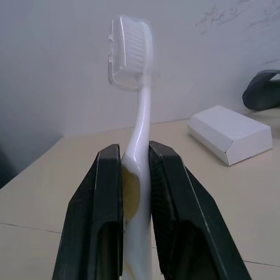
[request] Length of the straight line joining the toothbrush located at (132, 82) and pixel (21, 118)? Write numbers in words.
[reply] seventy-nine centimetres
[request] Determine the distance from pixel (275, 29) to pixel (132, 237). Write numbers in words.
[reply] fifty-five centimetres
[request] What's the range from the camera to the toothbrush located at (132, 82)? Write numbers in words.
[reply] twelve centimetres
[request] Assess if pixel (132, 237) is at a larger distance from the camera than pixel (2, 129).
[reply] no
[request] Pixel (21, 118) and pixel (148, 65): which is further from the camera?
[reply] pixel (21, 118)
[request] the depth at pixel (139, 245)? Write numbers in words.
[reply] eight centimetres
